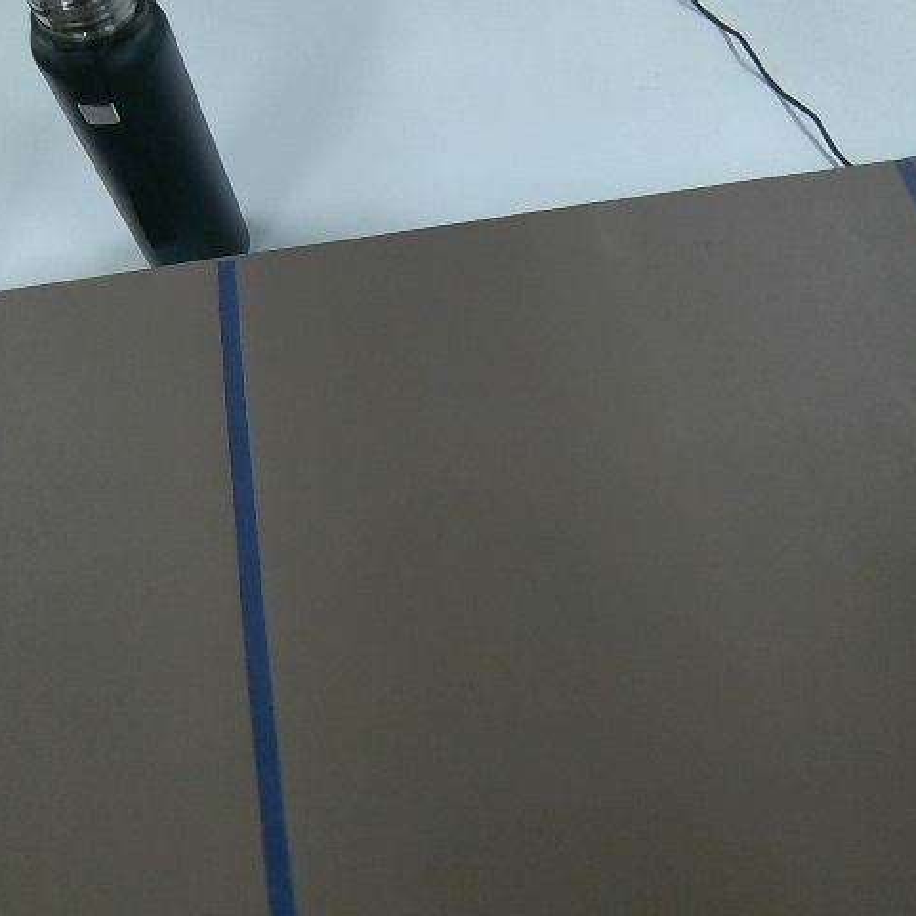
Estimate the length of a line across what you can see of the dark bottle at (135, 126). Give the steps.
Physical size ≈ 6.7 cm
Endpoints: (85, 146), (197, 103)
Size in pixels = √((197 - 85)² + (146 - 103)²) = 120 px
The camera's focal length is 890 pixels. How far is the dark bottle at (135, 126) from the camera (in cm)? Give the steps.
Distance from the camera = focal length × physical size / size in pixels = 890 × 6.7 / 120 = 49.7 cm
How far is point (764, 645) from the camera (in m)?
0.40
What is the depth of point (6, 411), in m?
0.46
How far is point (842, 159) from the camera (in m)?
0.65
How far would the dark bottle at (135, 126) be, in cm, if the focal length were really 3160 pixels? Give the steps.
Distance from the camera = focal length × physical size / size in pixels = 3160 × 6.7 / 120 = 176.4 cm
